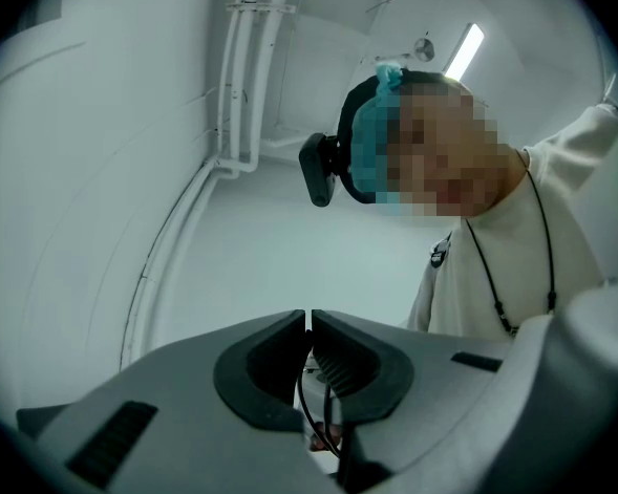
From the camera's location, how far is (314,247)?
4.825 ft

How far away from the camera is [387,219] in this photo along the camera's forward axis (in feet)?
6.74

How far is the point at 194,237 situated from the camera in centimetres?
114.1

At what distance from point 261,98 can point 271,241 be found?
48.05 inches

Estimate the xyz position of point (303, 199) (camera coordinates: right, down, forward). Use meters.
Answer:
(-0.060, -0.539, 1.755)

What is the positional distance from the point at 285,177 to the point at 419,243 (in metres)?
2.04

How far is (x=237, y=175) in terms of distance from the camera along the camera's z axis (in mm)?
1499

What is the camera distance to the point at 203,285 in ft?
3.28

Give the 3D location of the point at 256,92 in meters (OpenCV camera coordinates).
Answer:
(-0.411, -1.197, 0.881)

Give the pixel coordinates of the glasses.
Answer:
(302, 399)

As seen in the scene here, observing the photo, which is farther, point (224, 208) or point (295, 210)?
point (295, 210)

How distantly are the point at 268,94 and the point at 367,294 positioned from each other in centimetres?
244.5

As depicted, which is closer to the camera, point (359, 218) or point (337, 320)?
point (337, 320)

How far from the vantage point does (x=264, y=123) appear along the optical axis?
66.05 inches

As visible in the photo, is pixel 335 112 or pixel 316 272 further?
pixel 335 112

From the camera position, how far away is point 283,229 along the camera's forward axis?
4.820ft

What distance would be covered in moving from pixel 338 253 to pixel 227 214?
1.11 metres

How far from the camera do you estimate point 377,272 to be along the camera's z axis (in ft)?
5.04
